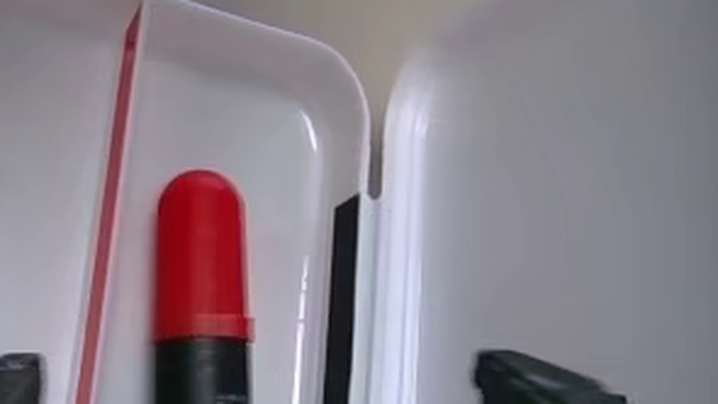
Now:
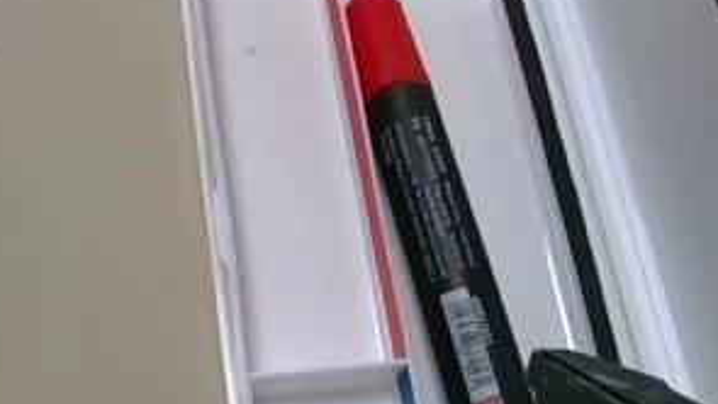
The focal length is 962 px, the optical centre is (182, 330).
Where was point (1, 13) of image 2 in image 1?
out of view
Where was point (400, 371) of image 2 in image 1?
out of view
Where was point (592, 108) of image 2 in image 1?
out of view
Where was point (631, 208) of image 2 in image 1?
out of view
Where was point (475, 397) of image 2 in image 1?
out of view
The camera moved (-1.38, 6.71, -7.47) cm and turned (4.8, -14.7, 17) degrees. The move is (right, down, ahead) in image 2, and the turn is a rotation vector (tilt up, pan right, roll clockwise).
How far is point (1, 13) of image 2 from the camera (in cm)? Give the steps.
Match in image 1: out of view, so can't triangulate
Depth ≈ 25.8 cm
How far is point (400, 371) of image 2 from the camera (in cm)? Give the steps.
Match in image 1: out of view, so can't triangulate
Depth ≈ 21.7 cm
